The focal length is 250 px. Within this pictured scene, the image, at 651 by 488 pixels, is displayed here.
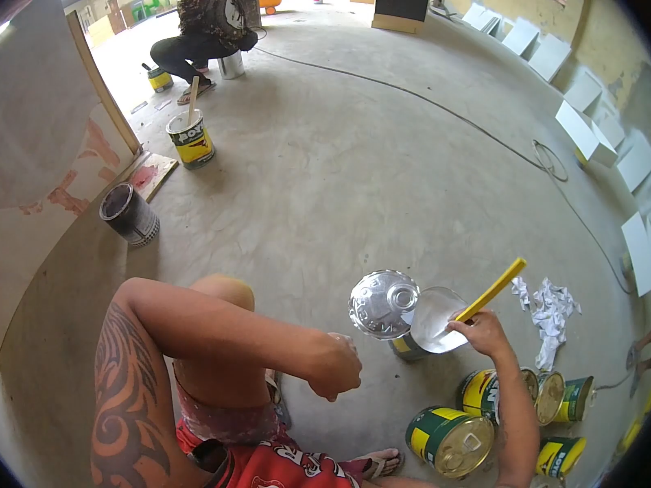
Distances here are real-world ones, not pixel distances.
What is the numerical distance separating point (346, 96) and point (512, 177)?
96.9 centimetres

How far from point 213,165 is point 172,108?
717 mm

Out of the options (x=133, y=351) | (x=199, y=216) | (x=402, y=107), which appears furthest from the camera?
(x=402, y=107)

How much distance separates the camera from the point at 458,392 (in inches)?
22.09

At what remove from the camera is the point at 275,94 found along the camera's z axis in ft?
3.858

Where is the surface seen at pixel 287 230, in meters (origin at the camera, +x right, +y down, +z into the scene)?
(-0.123, -0.045, 0.806)

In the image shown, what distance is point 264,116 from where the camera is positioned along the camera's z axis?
1.085 metres

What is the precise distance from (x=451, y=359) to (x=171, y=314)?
72.6 cm

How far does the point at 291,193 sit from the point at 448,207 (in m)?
0.596

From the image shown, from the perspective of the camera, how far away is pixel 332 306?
69.8 cm

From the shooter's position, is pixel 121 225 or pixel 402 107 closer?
pixel 121 225

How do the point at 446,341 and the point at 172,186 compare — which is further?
the point at 172,186

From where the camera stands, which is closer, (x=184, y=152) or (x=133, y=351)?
(x=133, y=351)

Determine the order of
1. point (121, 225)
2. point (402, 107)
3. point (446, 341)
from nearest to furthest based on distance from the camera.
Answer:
point (446, 341)
point (121, 225)
point (402, 107)

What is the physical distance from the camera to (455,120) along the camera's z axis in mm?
1154

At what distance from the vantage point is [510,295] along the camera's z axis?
71.6 centimetres

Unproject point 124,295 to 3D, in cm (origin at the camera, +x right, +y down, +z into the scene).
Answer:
(-22.3, 6.1, 20.8)

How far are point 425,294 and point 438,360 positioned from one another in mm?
250

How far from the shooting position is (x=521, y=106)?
1514 millimetres

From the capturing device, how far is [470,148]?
104.2cm

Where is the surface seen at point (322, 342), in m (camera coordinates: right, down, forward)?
(-0.002, 0.105, 0.252)

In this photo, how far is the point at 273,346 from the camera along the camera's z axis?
0.767ft

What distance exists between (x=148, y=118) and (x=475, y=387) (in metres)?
2.006
